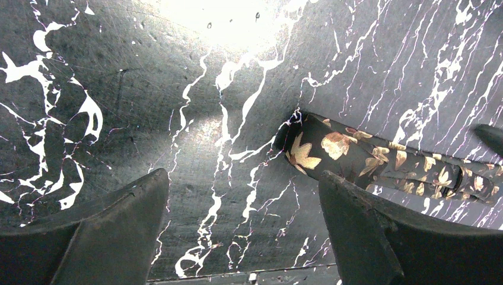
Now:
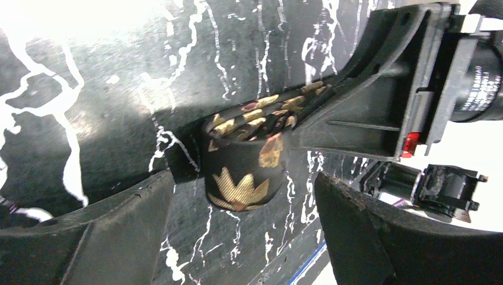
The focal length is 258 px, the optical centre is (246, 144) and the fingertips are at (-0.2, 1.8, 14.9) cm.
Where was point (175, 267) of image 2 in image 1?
[248, 206]
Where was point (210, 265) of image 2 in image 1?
[264, 226]
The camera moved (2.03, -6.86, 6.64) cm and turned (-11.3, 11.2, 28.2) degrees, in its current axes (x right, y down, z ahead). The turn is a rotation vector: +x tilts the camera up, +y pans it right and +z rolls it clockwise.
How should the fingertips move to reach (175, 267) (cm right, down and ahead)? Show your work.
Match in image 1: (248, 206)
Lens distortion: small
Corrected for the turn = (248, 206) rotated by (11.3, -11.2, -28.2) degrees = (216, 160)
Disparity in y = 160 - 267 = -107 px
Pixels from centre = 160 - 144 = 16 px
Depth = (focal length * move down - pixels from centre * move ahead) / disparity = (258 * (-6.86) - 16 * 6.64) / (-107) = (-1769.88 - 106.24) / (-107) = -1876.12 / (-107) = 17.5 cm
Right of the camera = (x - centre x) * depth / focal length = (175 - 246) * 17.5 / 258 = -4.8 cm
Down from the camera = (y - centre y) * depth / focal length = (267 - 144) * 17.5 / 258 = 8.3 cm
From the fingertips = (right, down, depth) - fingertips = (-4.8, 8.3, 17.5) - (-0.2, 1.8, 14.9) = (-4.6, 6.5, 2.6) cm
Between the fingers? no
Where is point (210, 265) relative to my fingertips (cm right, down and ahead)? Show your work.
Match in image 1: (264, 226)
Lens distortion: small
Corrected for the turn = (264, 226) rotated by (11.3, -11.2, -28.2) degrees = (239, 169)
Disparity in y = 169 - 265 = -96 px
Pixels from centre = 169 - 144 = 25 px
Depth = (focal length * move down - pixels from centre * move ahead) / disparity = (258 * (-6.86) - 25 * 6.64) / (-96) = (-1769.88 - 166) / (-96) = -1935.88 / (-96) = 20.2 cm
Right of the camera = (x - centre x) * depth / focal length = (210 - 246) * 20.2 / 258 = -2.8 cm
Down from the camera = (y - centre y) * depth / focal length = (265 - 144) * 20.2 / 258 = 9.5 cm
From the fingertips = (right, down, depth) - fingertips = (-2.8, 9.5, 20.2) - (-0.2, 1.8, 14.9) = (-2.6, 7.7, 5.3) cm
Between the fingers? no
